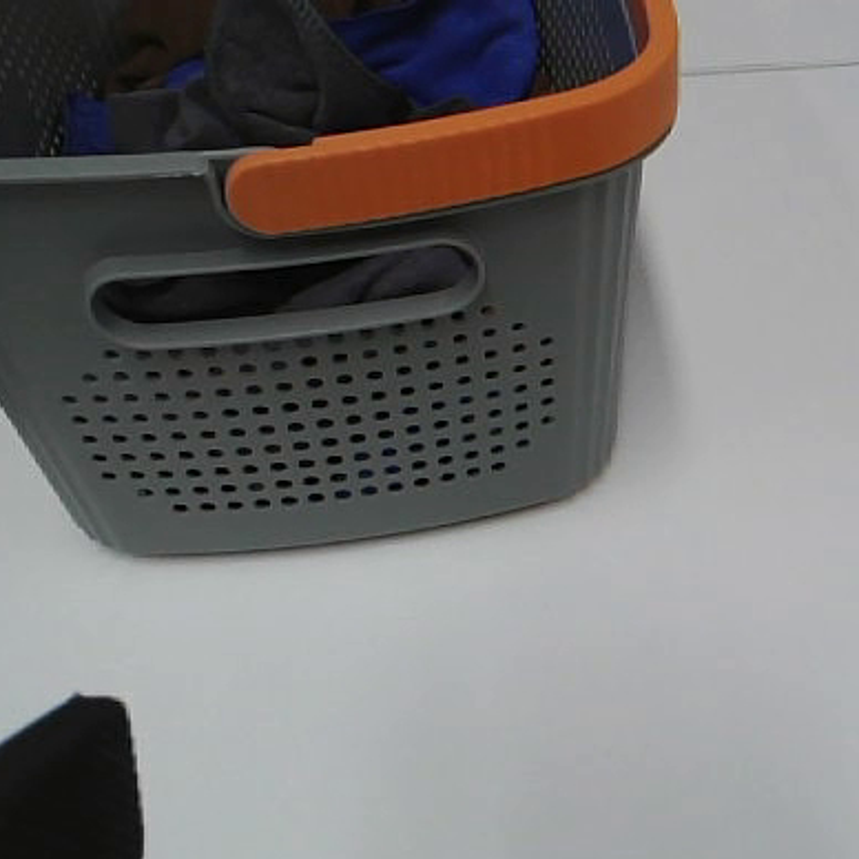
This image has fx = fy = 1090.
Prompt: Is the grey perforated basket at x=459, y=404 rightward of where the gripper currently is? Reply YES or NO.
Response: NO

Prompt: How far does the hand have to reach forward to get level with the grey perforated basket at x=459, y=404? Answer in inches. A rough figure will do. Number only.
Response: 11

